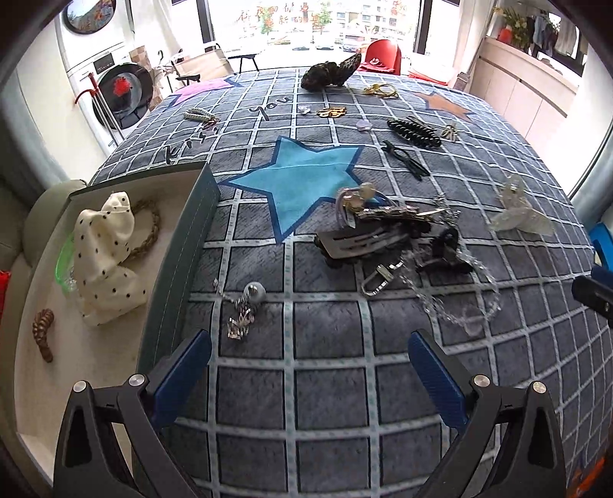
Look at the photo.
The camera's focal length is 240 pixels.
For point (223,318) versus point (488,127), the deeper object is point (488,127).
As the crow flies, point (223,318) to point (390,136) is 24.1 cm.
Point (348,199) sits 16.5 cm from the camera.
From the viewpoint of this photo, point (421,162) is 20.0 cm away.
